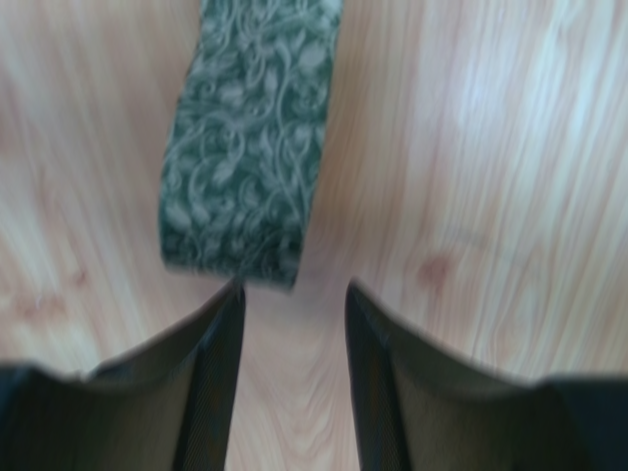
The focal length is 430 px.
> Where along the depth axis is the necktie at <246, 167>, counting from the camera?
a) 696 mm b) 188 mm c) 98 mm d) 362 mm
c)
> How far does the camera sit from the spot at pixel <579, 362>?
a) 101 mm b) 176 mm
b)
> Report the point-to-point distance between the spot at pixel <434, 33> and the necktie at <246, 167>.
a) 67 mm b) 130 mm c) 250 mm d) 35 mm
a)
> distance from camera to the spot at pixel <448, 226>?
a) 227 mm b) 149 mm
b)
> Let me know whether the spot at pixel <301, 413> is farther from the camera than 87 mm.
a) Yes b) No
a)
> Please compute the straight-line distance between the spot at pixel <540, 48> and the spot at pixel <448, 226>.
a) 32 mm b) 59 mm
b)
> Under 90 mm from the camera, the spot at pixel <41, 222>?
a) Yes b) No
b)
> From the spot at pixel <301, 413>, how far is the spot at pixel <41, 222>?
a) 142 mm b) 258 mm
a)
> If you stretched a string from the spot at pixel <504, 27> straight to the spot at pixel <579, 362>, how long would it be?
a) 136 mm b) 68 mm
a)
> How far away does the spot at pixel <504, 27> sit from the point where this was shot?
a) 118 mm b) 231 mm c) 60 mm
a)
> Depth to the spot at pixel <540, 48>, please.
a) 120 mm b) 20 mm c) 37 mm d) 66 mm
a)
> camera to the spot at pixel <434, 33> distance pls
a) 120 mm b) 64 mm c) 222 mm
a)
